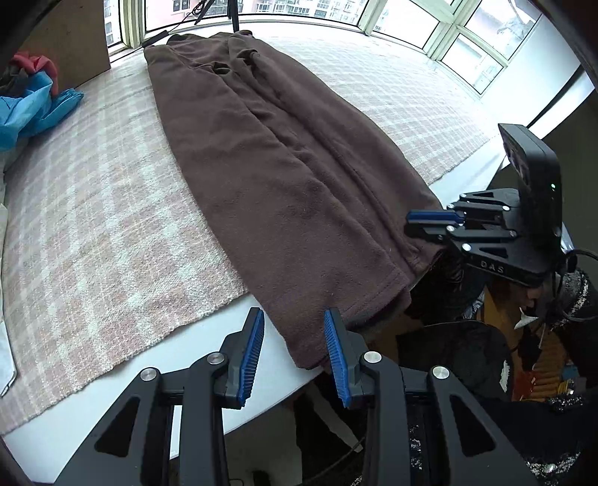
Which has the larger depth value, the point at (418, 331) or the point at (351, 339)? The point at (418, 331)
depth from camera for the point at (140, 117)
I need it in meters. Roughly 0.192m
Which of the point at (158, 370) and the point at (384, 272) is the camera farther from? The point at (384, 272)
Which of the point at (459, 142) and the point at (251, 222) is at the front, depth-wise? The point at (251, 222)
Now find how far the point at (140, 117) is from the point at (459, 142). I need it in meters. Roughly 0.554m
